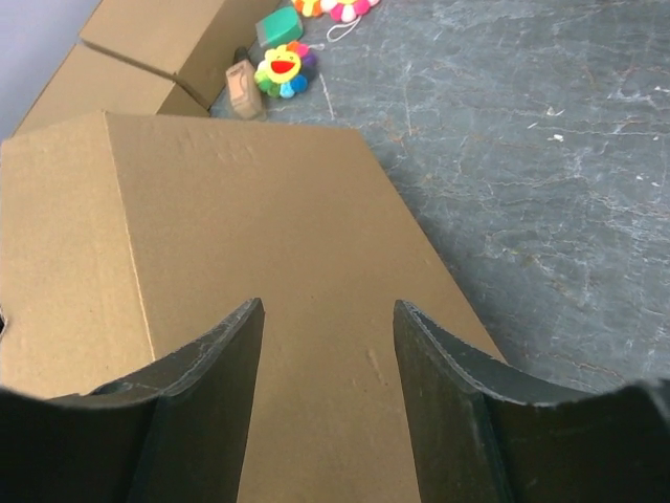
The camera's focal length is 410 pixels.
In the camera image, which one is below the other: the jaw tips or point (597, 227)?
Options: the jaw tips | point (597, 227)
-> the jaw tips
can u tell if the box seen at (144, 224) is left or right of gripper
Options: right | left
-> left
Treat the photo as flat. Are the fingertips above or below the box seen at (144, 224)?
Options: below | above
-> below
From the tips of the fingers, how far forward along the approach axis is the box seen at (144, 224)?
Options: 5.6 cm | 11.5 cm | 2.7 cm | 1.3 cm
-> 5.6 cm
